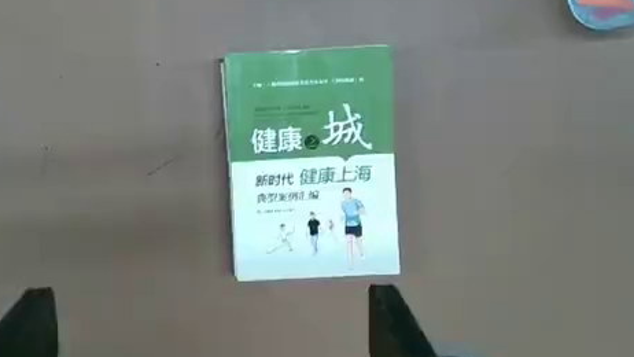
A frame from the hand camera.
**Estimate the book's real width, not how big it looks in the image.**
0.173 meters.

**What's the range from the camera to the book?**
0.555 meters.

